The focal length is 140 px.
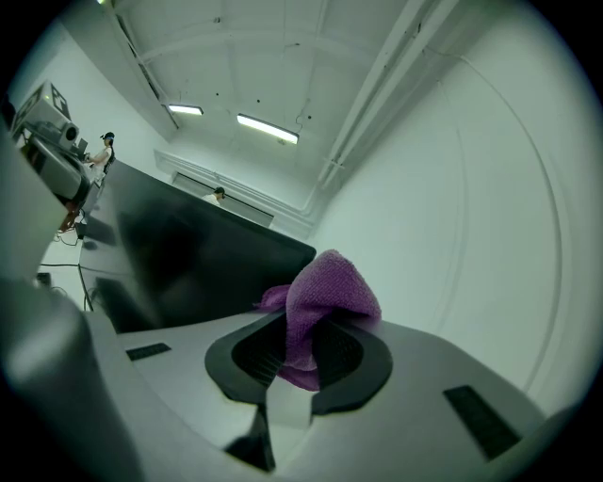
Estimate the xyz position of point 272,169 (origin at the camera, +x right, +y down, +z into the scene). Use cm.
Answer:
(-74.1, -177.2, 354.9)

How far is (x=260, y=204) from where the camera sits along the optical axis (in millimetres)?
3627

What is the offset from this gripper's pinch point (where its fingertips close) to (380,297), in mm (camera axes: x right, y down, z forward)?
(417, 261, 538)

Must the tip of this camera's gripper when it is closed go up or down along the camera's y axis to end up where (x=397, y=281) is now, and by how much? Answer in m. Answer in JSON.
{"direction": "down", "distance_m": 0.157}

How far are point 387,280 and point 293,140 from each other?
2.426 metres

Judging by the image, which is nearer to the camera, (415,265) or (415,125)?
(415,265)

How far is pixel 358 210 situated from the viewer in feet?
4.850

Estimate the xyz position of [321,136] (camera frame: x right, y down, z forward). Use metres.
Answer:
(0.424, -1.990, 2.491)

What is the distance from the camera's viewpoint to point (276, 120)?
2462mm

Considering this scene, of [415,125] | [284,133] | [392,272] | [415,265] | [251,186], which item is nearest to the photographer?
[415,265]

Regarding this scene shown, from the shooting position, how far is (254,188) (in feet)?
10.139

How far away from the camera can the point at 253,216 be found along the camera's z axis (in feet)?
12.427

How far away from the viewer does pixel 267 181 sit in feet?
11.568

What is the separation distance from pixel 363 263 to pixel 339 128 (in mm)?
2440

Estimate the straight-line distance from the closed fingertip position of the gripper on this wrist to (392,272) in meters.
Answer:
0.717

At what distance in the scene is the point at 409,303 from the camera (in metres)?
0.448

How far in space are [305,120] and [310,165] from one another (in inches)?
48.79

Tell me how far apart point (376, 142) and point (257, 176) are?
2.878 metres

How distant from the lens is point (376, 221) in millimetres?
1002

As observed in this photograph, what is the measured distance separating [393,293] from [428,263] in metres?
0.213

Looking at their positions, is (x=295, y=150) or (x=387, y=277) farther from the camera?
(x=295, y=150)

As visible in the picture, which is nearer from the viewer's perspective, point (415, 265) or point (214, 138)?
point (415, 265)

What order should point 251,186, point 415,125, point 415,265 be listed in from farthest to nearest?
point 251,186
point 415,125
point 415,265

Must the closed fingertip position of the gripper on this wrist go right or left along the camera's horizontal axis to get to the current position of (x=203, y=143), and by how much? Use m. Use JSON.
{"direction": "left", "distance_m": 2.935}

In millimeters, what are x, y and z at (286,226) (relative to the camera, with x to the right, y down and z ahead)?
(-360, -261, 3704)

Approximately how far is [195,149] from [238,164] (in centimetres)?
168.5

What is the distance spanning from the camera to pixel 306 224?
3737 mm
